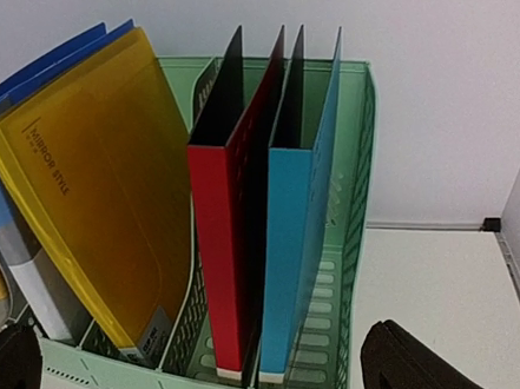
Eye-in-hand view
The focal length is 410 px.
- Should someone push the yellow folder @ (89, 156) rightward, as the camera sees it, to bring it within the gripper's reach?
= yes
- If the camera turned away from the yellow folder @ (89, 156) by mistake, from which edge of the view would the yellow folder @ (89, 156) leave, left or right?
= left
